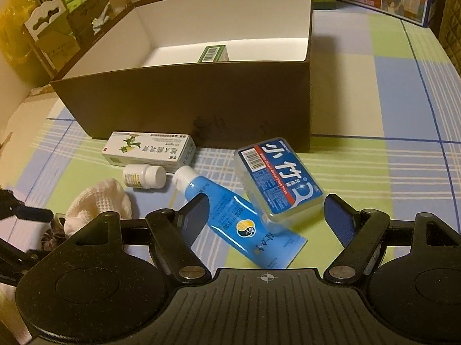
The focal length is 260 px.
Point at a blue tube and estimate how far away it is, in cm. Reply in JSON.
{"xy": [239, 222], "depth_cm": 22.4}
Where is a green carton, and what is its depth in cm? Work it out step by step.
Pixel: (214, 54)
Opposite edges: (201, 55), (227, 52)
Size in pixels = sqrt((227 - 201)^2 + (55 - 52)^2) = 26 px
Physical size: about 3.5 cm
Distance = focal length * physical size / size in pixels = 260 * 3.5 / 26 = 35.0 cm
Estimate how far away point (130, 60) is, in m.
0.423
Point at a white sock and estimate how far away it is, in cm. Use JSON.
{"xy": [99, 204], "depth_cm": 20.5}
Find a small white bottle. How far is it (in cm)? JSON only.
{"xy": [145, 175], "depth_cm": 25.5}
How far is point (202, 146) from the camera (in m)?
0.300
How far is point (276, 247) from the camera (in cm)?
20.8
